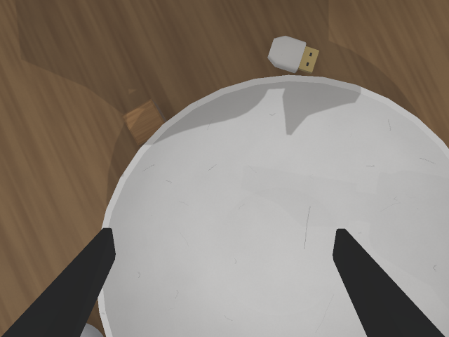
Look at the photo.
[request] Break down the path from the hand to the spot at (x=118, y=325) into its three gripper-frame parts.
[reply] Go 52 millimetres left, 63 millimetres down and 21 millimetres forward.
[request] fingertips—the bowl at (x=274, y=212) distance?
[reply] Around 89 millimetres, I'd say.
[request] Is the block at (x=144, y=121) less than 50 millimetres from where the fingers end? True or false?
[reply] false
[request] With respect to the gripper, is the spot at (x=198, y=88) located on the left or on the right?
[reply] Hmm, left.
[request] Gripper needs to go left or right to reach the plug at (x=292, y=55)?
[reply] Right!
